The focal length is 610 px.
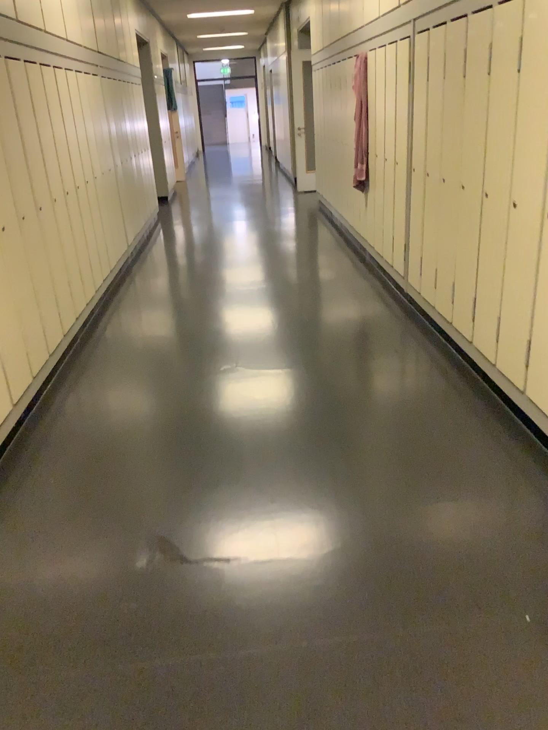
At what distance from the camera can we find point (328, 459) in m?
2.64

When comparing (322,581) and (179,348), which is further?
(179,348)

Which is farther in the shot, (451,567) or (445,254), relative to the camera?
(445,254)

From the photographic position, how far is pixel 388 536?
216cm

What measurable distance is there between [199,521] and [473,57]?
2.44 meters

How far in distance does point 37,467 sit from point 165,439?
0.58m

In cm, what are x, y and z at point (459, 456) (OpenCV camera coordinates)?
(80, 42, 260)

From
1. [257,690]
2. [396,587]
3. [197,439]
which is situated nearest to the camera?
[257,690]

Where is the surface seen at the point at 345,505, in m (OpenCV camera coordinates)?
(0.28, 0.57, 2.34)

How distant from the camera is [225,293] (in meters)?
4.95

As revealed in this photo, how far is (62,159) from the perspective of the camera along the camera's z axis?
403cm

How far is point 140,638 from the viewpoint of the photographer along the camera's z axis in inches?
71.1

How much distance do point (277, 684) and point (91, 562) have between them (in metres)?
0.83

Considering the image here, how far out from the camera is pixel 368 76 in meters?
4.97

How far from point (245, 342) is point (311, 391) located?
84cm

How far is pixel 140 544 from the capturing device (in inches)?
86.9

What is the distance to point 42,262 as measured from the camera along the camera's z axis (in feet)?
11.3

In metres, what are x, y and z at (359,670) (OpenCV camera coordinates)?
(0.24, 0.86, 1.66)

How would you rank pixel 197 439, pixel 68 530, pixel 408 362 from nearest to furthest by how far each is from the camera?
pixel 68 530, pixel 197 439, pixel 408 362

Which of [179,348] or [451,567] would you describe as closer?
[451,567]

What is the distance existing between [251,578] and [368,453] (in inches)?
34.4

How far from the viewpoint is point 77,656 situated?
176 centimetres

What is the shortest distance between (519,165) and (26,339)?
2.47 meters
